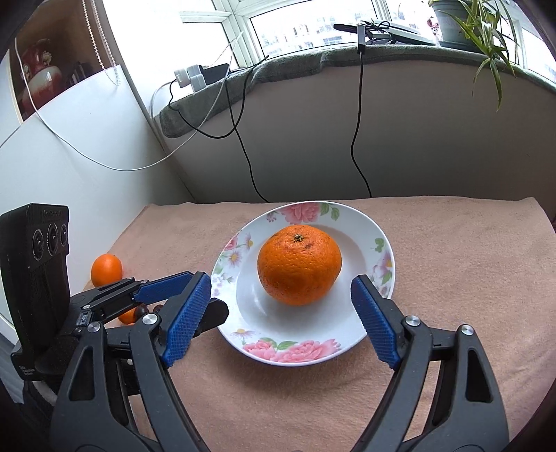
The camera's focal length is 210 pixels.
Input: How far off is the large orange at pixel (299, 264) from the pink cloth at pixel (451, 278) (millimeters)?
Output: 156 mm
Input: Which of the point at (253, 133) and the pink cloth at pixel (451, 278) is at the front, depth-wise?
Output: The pink cloth at pixel (451, 278)
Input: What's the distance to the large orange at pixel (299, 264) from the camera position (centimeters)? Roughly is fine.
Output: 16 cm
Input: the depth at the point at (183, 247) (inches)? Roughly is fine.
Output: 12 in
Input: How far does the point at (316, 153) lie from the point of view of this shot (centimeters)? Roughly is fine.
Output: 39 cm
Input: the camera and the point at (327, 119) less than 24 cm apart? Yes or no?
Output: No
